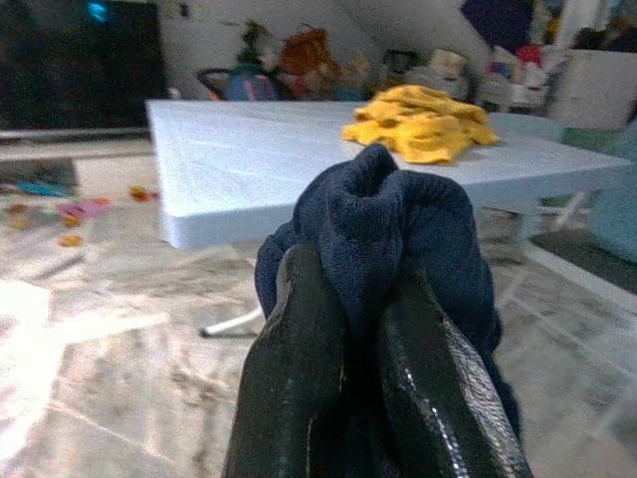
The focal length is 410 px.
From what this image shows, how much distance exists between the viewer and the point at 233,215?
1.435 feet

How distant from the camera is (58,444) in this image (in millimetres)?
928

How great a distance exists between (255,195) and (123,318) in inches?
41.46

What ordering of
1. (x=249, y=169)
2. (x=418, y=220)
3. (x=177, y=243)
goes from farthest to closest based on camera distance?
(x=249, y=169)
(x=177, y=243)
(x=418, y=220)

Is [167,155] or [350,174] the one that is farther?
[167,155]

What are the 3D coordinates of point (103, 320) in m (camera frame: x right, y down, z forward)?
(-0.697, 0.262, 1.302)

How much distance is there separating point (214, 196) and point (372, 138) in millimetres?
342

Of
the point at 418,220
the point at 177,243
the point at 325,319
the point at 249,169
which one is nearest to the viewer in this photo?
the point at 325,319

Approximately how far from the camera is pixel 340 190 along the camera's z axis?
0.246 ft

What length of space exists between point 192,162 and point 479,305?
54.1 centimetres

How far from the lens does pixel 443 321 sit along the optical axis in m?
0.067

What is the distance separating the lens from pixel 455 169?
60.0 centimetres

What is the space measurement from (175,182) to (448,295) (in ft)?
1.509

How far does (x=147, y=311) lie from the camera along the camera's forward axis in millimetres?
1355

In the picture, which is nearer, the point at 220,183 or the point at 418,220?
the point at 418,220

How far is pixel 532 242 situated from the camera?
113.4 cm

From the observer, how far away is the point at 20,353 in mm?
1158

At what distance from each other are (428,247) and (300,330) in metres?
0.043

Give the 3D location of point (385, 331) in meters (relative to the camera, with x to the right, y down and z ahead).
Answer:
(0.011, 0.015, 0.066)

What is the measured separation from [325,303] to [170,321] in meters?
1.363

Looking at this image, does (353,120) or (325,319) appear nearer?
(325,319)

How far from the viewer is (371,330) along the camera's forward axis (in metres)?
0.071

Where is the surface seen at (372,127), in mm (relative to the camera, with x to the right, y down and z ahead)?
(91, -192, 708)
